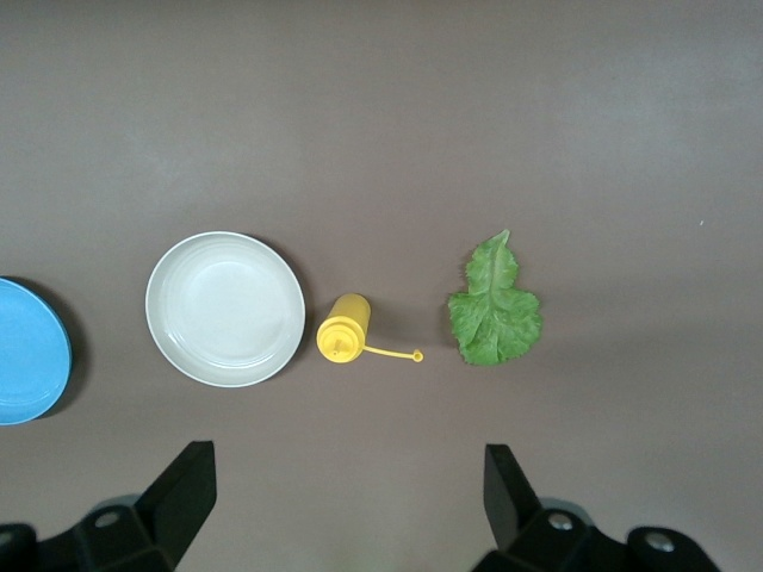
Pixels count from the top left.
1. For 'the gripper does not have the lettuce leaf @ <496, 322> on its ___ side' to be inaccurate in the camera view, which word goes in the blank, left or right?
Right
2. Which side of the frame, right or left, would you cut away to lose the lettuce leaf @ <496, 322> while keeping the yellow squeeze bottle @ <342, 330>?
Right
